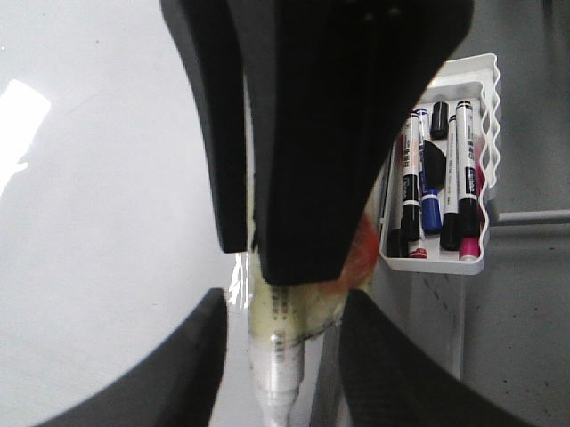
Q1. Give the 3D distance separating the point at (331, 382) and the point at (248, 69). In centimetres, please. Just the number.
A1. 17

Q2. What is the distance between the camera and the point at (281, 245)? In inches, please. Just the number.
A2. 4

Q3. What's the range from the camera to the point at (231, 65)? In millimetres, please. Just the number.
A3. 109

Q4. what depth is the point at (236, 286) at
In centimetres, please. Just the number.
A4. 22

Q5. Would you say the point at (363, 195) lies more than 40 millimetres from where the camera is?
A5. yes

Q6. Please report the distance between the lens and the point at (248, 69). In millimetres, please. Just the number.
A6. 83

